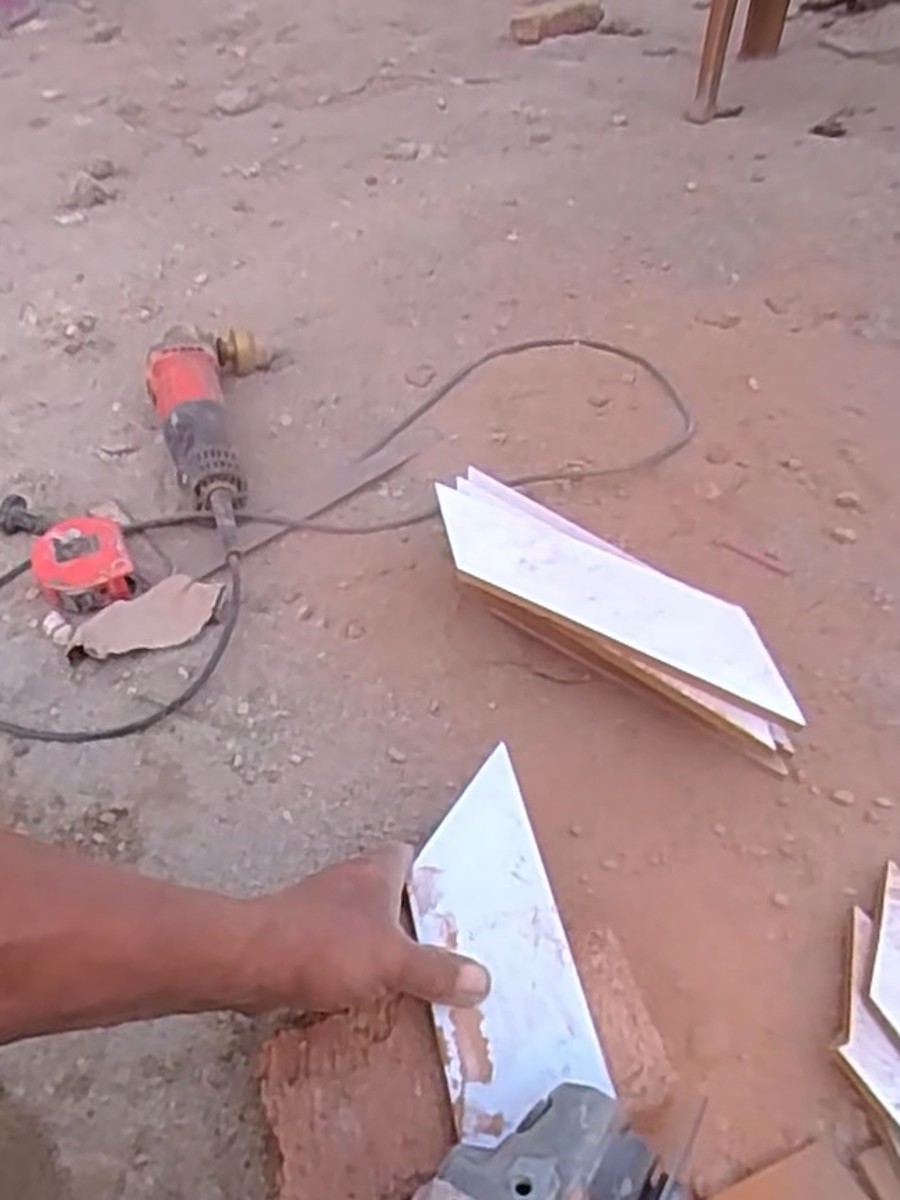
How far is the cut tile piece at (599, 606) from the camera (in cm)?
63.9
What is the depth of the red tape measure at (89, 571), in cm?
75.7
